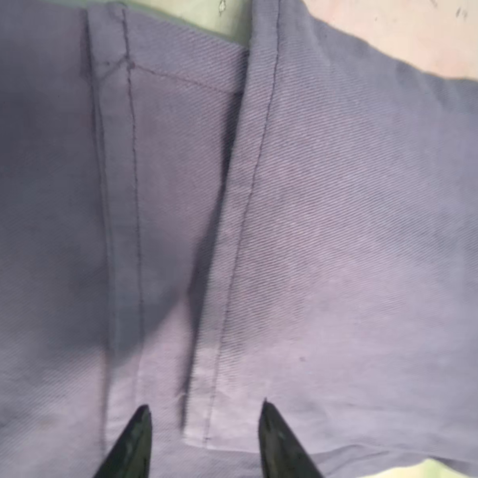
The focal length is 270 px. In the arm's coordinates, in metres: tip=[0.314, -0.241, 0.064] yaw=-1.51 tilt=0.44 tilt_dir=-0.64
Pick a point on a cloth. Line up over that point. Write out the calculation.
Cloth: at (138, 213)
Where the gripper would land: (173, 347)
Gap right in the image ≈ -0.016 m
Gap up in the image ≈ 0.066 m
Image right, in the arm's axes = (cos(yaw), sin(yaw)) = (cos(-1.51), sin(-1.51)) = (0.061, -0.998)
Image up, in the arm's axes = (-sin(yaw), cos(yaw)) = (0.998, 0.061)
Move = gap right × image right + gap up × image up = -0.016 × (0.061, -0.998) + 0.066 × (0.998, 0.061) = (0.065, 0.020) m
New position = tip + move = (0.314, -0.241) + (0.065, 0.020) = (0.379, -0.221) m
Distance to move = √(0.065² + 0.020²) = 0.068 m
Lined up before moving (within 0.02 m)? 0.068 ≥ 0.02, so no
